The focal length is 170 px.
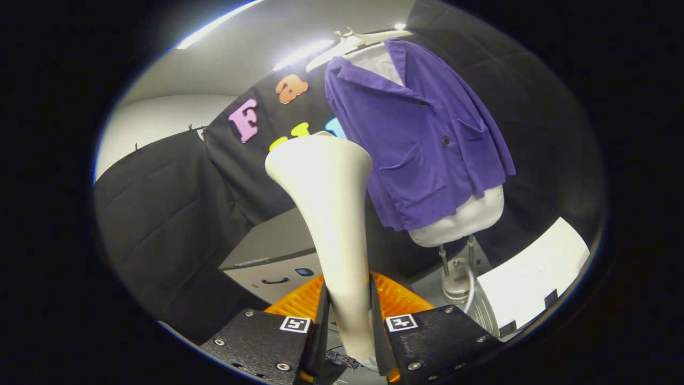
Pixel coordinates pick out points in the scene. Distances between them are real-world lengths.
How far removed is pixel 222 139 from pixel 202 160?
0.762 feet

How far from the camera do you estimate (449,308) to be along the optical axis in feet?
0.201

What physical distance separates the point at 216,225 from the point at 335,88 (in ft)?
3.609

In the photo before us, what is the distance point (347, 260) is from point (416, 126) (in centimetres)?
36.4

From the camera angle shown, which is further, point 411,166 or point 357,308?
point 411,166

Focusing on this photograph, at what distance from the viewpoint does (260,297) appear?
1.681 feet

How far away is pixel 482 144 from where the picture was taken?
0.305 meters

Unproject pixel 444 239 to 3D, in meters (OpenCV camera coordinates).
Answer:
(0.263, 0.125, 0.411)

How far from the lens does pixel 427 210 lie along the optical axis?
0.376 m

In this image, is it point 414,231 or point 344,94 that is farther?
point 414,231

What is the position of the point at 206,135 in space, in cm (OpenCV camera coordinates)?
(-111.8, -58.5, 94.8)

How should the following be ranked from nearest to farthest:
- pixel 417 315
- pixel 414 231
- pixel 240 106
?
pixel 417 315 → pixel 414 231 → pixel 240 106

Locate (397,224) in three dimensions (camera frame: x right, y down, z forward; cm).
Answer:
(13.1, 7.5, 43.7)

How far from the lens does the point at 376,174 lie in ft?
1.356

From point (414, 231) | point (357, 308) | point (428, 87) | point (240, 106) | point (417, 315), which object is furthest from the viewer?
point (240, 106)

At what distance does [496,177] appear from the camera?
1.060 feet

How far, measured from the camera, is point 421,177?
1.230ft

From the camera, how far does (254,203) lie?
1.056 metres

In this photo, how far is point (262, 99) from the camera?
2.865ft

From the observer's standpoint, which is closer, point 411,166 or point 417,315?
point 417,315

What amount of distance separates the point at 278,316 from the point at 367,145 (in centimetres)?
38.9

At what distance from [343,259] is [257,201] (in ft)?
3.636

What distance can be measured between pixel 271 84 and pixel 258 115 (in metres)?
0.271
